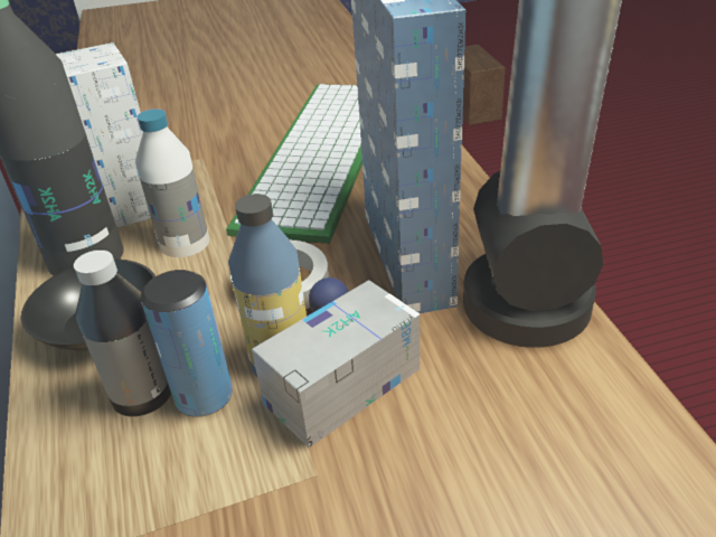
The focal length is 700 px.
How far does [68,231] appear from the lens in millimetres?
782

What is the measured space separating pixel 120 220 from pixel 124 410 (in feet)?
1.071

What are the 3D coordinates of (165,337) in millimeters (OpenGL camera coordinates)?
(-157, -56, -581)

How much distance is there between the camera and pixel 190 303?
1.860ft

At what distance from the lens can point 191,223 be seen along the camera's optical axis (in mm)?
823

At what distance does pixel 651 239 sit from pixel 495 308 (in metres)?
1.667

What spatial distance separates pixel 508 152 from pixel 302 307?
230mm

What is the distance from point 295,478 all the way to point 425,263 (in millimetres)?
242

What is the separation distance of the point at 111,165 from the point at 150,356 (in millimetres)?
325

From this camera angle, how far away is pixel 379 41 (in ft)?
2.008

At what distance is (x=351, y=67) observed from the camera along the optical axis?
50.42 inches

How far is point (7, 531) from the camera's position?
563 millimetres

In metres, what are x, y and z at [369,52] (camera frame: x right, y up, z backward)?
(0.011, 0.206, -0.668)

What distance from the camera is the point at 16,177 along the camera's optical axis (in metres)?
0.744

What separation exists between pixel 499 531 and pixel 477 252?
0.359 m

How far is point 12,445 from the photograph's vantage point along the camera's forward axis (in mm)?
632

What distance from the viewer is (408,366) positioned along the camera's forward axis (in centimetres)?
65.5

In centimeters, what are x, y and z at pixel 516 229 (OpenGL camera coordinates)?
(14.1, 3.4, -61.8)
